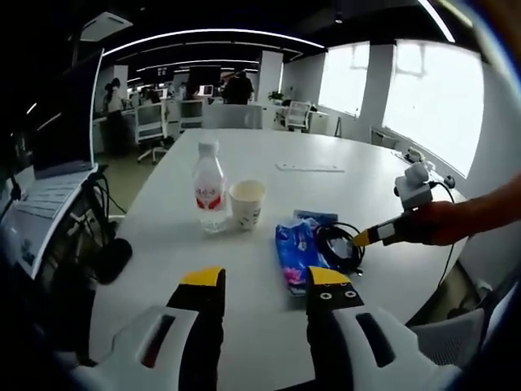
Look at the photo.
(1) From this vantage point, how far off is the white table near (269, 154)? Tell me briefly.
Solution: Maybe 69.7 centimetres.
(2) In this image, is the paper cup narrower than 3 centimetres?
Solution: No
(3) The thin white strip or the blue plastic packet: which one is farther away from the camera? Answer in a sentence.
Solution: The thin white strip is farther.
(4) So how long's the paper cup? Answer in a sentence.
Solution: It comes to about 9.7 centimetres.
